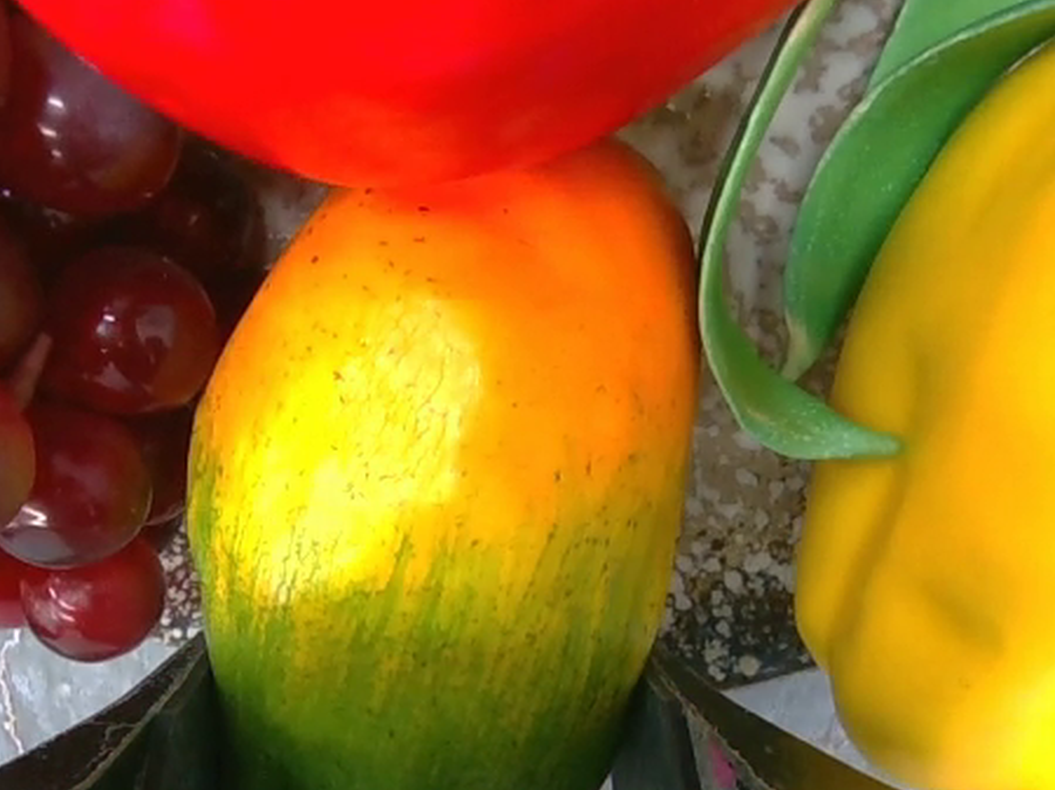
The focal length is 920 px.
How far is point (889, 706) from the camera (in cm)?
10.9
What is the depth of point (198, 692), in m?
0.115
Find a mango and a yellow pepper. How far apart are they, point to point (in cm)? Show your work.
Mango: pixel (441, 547), depth ~ 9.8 cm
Yellow pepper: pixel (1004, 479), depth ~ 8.9 cm
Gap in the image plane ~ 5.5 cm
Depth gap = 9.8 - 8.9 = 0.9 cm
Straight-line distance = sqrt(gap in the image plane**2 + depth gap**2) = sqrt(5.5**2 + 0.9**2) = 5.6 cm
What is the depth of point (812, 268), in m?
0.120
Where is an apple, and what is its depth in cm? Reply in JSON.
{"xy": [395, 33], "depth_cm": 6.3}
